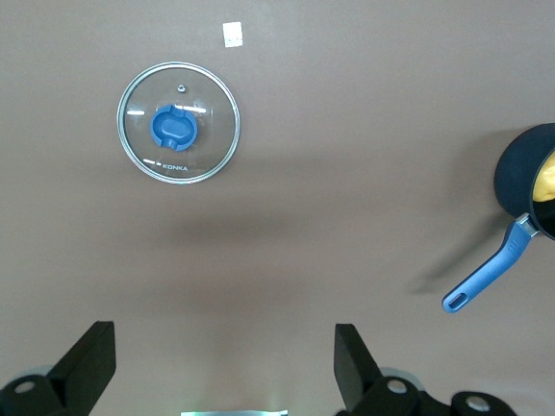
Does the blue knob lie closer than 0.64 meters to the tips of the claw? Yep.
